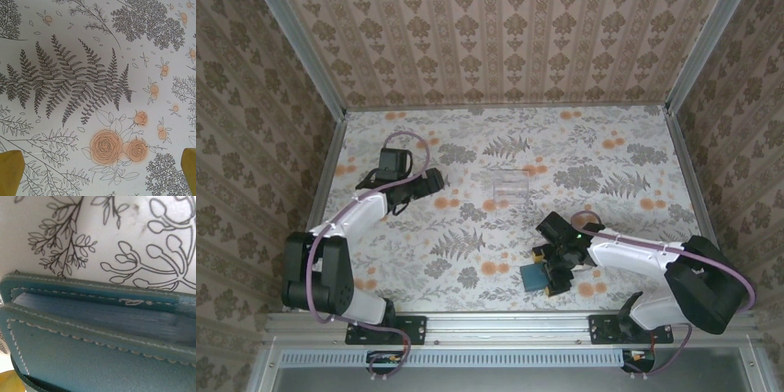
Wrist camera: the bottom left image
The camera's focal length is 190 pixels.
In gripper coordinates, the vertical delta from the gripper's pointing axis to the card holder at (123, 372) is 0.030 meters up.
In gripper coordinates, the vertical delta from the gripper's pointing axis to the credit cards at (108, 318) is 0.045 meters up.
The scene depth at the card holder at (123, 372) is 0.056 meters.
